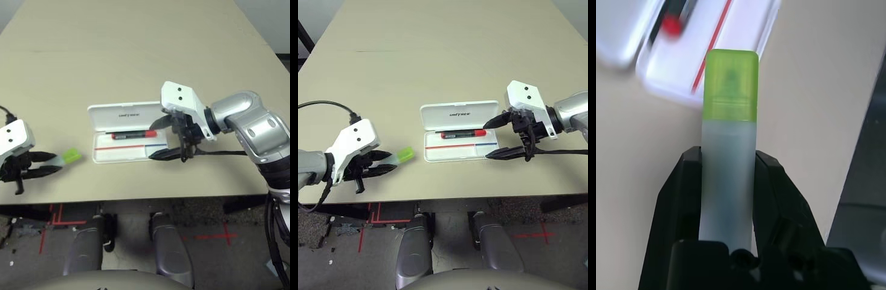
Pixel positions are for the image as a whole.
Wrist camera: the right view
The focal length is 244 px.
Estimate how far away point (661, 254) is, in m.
0.067
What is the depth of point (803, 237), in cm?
7.2
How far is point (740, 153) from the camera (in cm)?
10.8
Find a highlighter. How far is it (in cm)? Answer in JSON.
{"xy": [730, 154], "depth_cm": 10.7}
